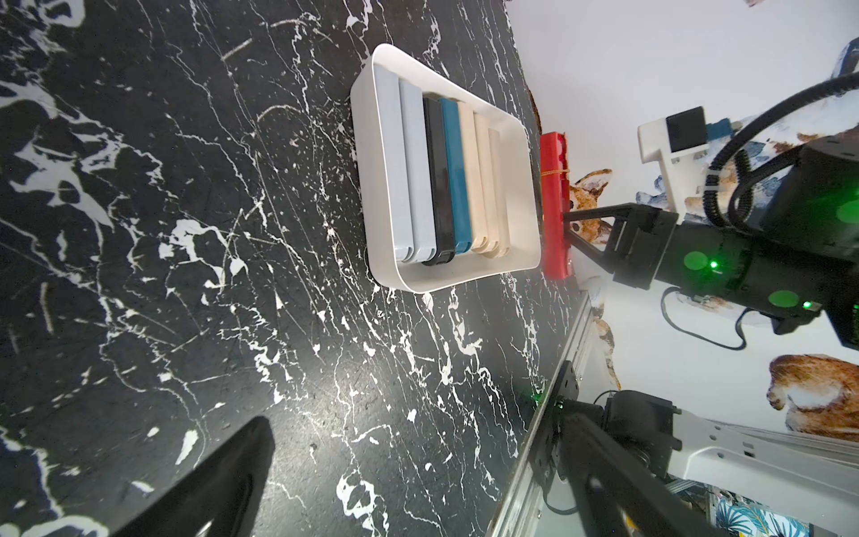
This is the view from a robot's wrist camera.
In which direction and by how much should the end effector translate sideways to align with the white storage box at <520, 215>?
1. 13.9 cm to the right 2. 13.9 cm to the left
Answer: 1
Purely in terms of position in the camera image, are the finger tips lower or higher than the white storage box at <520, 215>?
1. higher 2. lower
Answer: 2
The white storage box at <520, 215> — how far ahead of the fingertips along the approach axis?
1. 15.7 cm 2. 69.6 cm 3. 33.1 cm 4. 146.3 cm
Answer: 3
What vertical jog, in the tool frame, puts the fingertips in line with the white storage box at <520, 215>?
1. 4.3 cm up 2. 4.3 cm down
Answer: 2
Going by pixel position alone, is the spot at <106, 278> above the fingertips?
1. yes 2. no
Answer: 1
